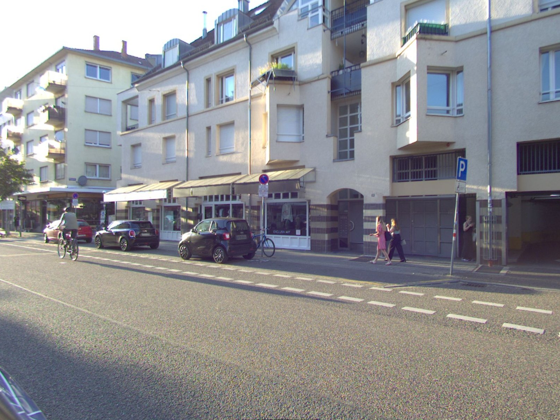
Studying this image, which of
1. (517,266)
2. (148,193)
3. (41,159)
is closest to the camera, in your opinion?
(517,266)

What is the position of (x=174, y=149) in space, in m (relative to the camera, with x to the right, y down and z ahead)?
(-6.66, -3.73, 22.16)

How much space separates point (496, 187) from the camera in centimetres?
1103

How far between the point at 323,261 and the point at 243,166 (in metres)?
7.46

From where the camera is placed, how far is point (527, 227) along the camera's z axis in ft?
59.1

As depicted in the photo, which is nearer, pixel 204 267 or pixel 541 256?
pixel 204 267

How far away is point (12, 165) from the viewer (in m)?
29.9

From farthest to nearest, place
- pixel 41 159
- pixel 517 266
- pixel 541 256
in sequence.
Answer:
1. pixel 41 159
2. pixel 541 256
3. pixel 517 266

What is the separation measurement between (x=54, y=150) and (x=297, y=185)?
27483mm

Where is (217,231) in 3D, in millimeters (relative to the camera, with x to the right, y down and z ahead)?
(-2157, 718, 12026)

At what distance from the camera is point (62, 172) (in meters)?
32.6

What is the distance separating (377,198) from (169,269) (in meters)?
7.96

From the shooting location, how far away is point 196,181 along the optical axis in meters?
20.2

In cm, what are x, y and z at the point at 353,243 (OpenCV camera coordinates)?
(330, 148, 1569)

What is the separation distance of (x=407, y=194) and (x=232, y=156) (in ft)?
30.9

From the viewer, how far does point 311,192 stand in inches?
605

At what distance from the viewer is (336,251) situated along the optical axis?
51.7 ft

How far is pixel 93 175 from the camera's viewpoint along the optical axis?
3333 cm

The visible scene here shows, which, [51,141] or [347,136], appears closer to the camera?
[347,136]

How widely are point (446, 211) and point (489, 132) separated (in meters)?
3.34

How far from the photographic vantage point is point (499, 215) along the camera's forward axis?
35.9 feet

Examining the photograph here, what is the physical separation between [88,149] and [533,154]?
34039 mm

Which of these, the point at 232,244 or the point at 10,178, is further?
the point at 10,178
